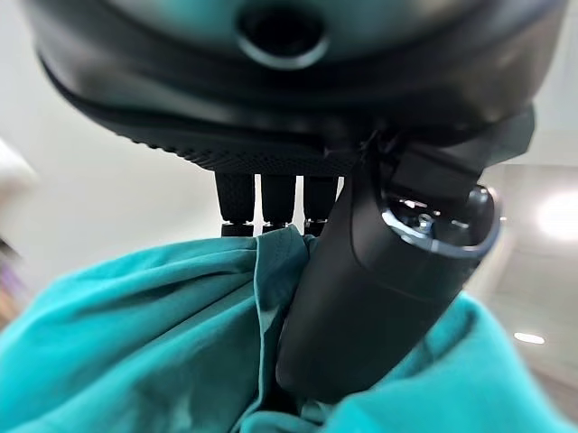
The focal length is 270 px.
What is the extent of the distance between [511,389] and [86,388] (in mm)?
132

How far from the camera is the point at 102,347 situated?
3.77 inches

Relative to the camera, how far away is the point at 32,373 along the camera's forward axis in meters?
0.09

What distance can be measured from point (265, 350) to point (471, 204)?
7.5 cm

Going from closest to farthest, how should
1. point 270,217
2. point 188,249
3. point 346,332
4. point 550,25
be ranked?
point 550,25 < point 346,332 < point 188,249 < point 270,217

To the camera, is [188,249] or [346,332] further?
[188,249]

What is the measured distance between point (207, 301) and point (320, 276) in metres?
0.05

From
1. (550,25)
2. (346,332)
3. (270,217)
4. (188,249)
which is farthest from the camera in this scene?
(270,217)

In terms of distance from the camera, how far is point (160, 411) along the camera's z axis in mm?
89

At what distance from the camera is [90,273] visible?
0.345 feet

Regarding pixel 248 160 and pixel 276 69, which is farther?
pixel 248 160

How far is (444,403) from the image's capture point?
0.08 meters

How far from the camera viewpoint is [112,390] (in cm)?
8.8

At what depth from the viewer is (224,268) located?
0.10 metres

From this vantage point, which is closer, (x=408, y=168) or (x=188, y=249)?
(x=408, y=168)

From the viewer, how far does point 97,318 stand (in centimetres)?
9.9

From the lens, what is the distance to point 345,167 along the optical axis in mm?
89

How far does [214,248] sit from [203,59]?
7.7cm

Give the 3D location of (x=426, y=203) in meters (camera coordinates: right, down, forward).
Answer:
(0.029, -0.006, 0.064)

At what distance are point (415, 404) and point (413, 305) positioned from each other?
0.112 feet

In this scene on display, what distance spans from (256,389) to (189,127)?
0.09 meters

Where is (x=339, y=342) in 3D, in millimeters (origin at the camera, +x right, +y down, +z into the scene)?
(10, 31, 74)

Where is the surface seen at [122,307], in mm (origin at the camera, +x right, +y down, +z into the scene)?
(-66, 29, 100)
